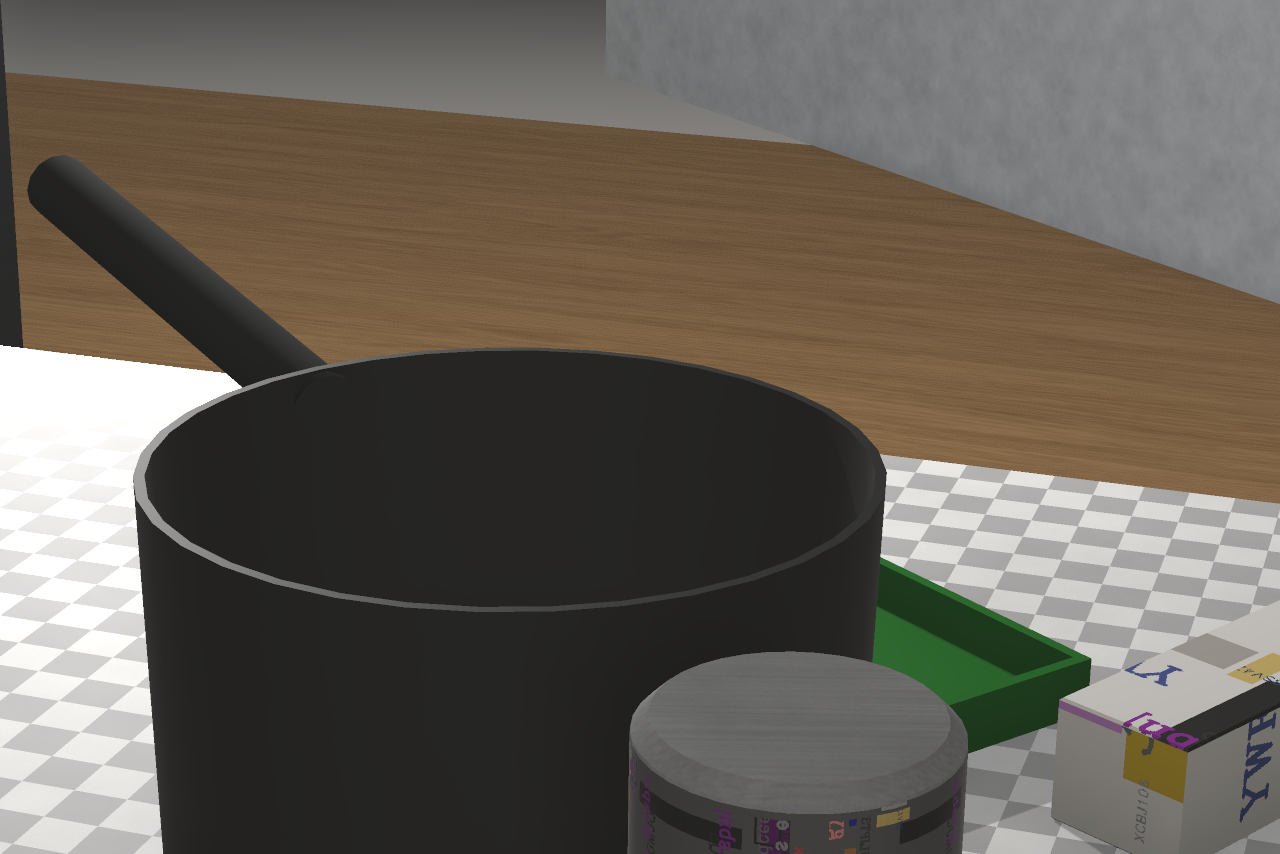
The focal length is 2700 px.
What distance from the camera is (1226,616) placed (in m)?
0.919

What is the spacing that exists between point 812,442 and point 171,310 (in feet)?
0.690

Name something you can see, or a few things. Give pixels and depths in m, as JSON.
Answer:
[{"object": "pot", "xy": [459, 523], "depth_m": 0.827}]

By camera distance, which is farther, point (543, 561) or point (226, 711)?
point (543, 561)

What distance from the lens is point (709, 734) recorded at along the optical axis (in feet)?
1.901

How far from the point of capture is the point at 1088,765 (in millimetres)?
763

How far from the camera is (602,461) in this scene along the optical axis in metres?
0.820

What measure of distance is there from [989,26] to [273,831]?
451.0cm

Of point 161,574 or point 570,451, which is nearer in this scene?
point 161,574

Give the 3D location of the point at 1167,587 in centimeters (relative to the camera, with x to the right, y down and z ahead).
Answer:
(18.4, 5.6, 94.2)

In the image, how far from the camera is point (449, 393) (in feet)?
2.669

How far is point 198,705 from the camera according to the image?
0.676 metres

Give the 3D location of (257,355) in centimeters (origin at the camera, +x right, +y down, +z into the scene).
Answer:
(-11.4, -2.1, 80.5)

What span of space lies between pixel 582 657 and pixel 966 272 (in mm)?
4114

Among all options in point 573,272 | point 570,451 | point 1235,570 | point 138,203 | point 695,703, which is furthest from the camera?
point 138,203

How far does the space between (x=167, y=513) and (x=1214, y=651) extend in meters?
0.308

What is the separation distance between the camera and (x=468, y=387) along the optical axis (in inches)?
32.05

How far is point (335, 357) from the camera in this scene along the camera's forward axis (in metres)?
4.199
